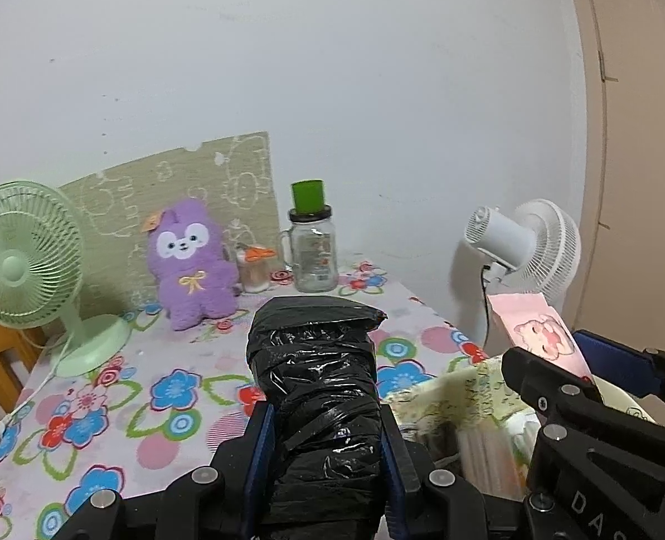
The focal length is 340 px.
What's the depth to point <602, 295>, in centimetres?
93.1 cm

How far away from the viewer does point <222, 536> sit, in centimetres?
5.3 cm

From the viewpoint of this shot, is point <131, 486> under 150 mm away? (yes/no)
no

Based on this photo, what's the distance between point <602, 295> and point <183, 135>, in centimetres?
130.8 cm

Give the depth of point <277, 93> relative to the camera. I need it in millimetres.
579 mm

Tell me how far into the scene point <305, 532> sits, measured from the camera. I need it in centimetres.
6.5 cm

